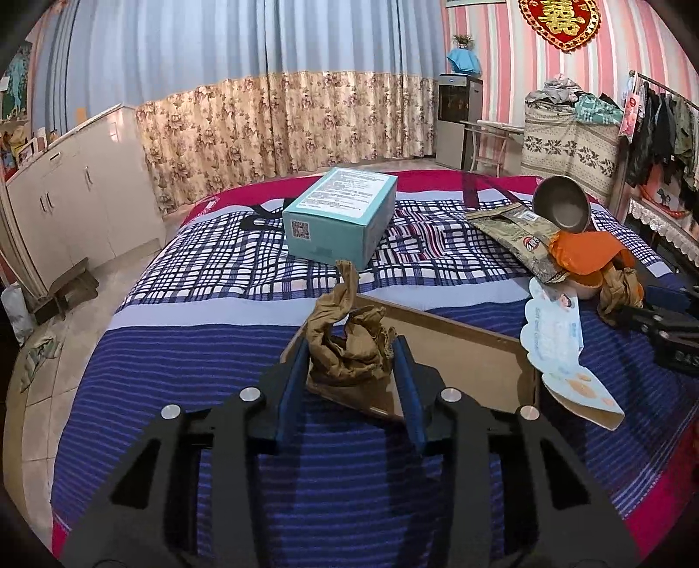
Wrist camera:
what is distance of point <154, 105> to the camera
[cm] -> roughly 126.1 cm
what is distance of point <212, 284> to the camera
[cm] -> roughly 19.9 cm
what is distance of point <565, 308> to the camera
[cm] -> roughly 16.0 cm
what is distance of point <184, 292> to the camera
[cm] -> roughly 19.2 cm
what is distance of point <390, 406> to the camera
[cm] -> roughly 12.3 cm
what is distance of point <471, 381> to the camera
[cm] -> roughly 13.4 cm
